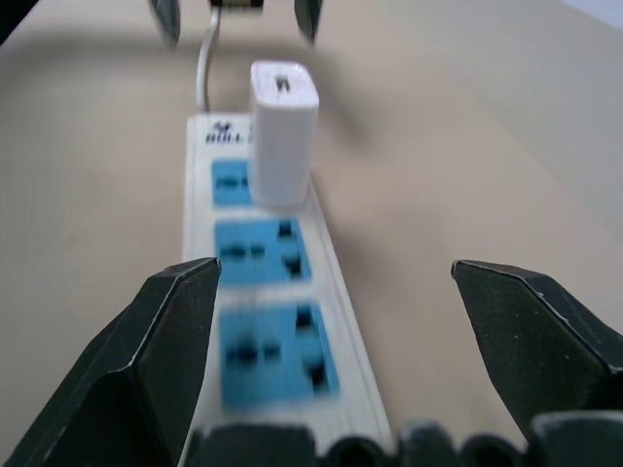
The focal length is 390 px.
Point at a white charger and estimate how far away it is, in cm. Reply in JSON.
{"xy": [284, 96], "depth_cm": 15.1}
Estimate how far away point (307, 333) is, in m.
0.137
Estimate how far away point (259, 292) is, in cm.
14.5
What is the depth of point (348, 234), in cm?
20.2
